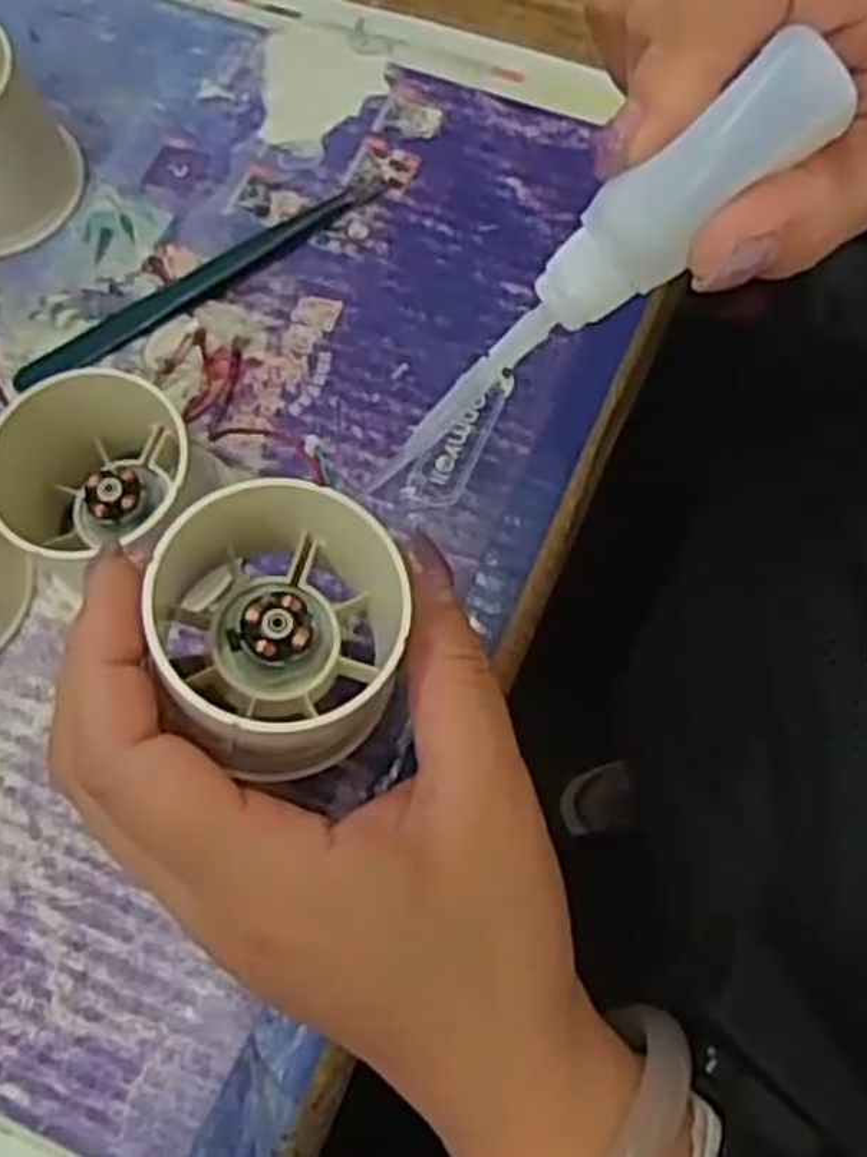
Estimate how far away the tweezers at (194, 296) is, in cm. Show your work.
Opposite edges: (15, 389), (385, 183)
Real size across the view ≈ 13.2 cm
Apparent size = √((385 - 15)² + (389 - 183)²) = 423 px
Focal length ≈ 1060 px
Distance = focal length · real size / apparent size = 1060 · 13.2 / 423 = 33.1 cm
